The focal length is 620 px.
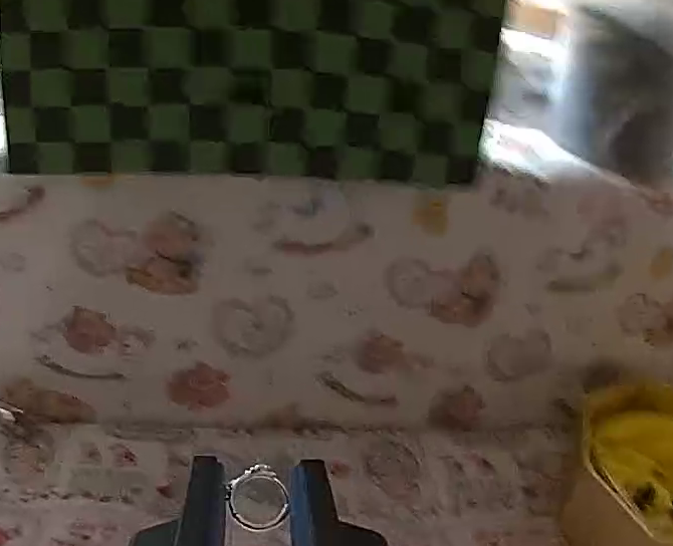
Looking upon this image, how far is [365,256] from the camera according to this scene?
0.260 m

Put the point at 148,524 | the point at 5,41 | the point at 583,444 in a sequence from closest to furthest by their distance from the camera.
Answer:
the point at 5,41
the point at 148,524
the point at 583,444

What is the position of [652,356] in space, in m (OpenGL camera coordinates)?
(0.182, -0.044, -0.319)

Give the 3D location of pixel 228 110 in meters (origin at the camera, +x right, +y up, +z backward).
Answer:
(-0.035, 0.054, -0.198)

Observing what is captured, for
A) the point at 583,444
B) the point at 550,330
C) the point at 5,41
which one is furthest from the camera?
the point at 550,330

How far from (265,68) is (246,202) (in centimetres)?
6.2

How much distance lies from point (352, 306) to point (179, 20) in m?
0.144

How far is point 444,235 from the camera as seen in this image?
10.20 inches

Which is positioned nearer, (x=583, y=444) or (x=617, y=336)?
(x=583, y=444)

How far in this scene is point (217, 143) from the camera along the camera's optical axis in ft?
0.666

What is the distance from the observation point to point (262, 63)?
0.191 metres

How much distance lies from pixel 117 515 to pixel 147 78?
17.5cm

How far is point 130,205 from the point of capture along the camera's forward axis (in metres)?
0.230

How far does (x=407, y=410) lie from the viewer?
0.308m

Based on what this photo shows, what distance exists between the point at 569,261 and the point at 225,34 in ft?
0.609

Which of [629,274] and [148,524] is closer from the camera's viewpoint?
[148,524]

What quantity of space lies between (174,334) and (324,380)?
0.249 feet

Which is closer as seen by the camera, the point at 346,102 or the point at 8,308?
the point at 346,102

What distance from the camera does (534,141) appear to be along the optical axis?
0.292m

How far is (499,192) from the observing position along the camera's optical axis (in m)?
0.255

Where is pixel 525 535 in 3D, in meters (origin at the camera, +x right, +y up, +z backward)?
(0.091, -0.119, -0.260)

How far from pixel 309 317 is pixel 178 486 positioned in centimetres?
9.6

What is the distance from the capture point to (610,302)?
294mm
